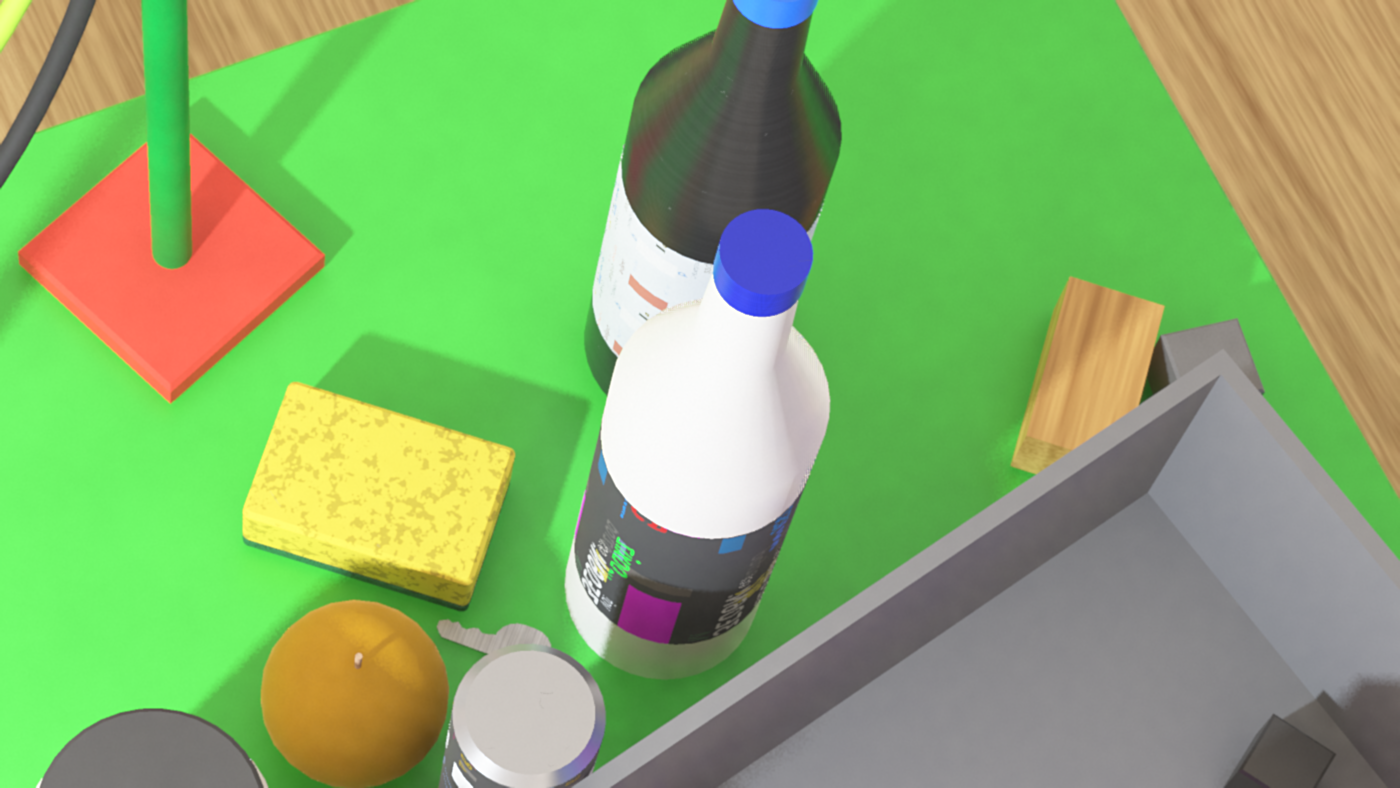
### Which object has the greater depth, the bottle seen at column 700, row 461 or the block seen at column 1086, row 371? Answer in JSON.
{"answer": "block"}

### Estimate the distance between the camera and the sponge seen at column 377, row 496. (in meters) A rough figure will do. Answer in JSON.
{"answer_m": 1.4}

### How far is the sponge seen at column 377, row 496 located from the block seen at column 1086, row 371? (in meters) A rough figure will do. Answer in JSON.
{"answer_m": 0.3}

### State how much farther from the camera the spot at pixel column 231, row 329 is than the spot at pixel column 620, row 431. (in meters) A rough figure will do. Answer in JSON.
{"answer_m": 0.2}

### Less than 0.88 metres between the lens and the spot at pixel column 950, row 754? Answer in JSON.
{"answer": false}

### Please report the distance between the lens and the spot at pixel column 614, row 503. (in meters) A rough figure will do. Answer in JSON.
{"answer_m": 1.3}

